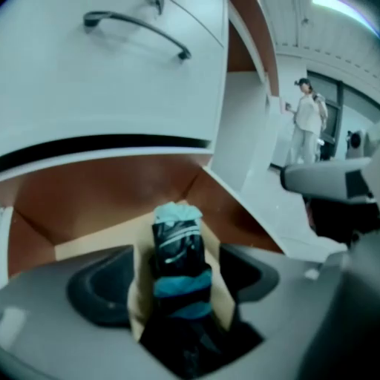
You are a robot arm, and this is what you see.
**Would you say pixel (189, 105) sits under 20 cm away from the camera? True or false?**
true

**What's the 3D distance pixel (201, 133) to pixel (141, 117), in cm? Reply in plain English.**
In the real scene, pixel (201, 133) and pixel (141, 117) are separated by 10.0 cm, point to point.

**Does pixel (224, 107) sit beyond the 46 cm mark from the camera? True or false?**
true

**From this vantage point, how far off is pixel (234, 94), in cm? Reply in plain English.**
The estimated depth of pixel (234, 94) from the camera is 51.9 cm.

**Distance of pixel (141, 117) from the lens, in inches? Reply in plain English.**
The depth of pixel (141, 117) is 3.4 in.

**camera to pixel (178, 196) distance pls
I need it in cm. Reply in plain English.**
In this image, the depth of pixel (178, 196) is roughly 23.5 cm.

